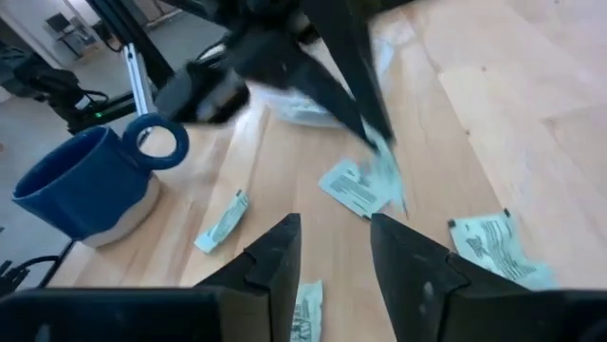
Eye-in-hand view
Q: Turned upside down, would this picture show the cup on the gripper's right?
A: yes
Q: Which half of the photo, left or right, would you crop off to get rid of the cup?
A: left
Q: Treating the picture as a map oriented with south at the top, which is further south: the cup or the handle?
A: the handle
